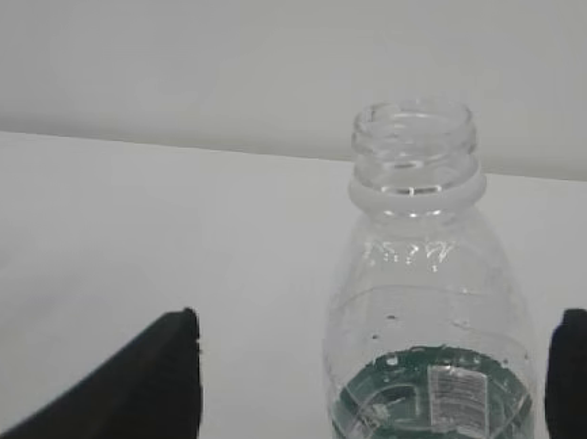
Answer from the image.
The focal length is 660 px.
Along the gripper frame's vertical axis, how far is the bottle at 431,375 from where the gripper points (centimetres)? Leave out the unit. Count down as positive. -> 5.2
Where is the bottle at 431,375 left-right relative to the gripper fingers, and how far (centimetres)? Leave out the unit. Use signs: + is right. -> 1.8
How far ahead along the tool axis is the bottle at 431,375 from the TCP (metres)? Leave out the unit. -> 0.050
